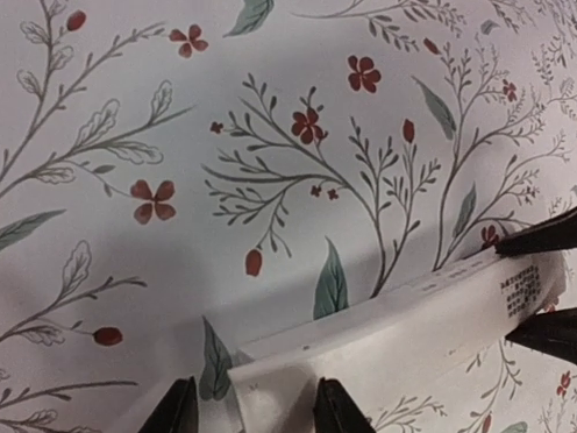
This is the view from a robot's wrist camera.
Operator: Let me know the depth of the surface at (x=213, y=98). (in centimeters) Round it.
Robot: I'd estimate 12 cm.
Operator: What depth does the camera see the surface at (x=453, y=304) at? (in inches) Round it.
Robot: Looks like 5 in.
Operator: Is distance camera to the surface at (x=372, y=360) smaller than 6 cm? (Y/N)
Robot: N
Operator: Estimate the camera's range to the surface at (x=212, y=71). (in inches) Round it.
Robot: 5 in.
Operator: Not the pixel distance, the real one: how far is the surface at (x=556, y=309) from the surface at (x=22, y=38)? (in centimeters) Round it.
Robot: Somewhere around 28 cm.
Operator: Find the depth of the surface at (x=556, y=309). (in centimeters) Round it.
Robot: It's roughly 20 cm from the lens.
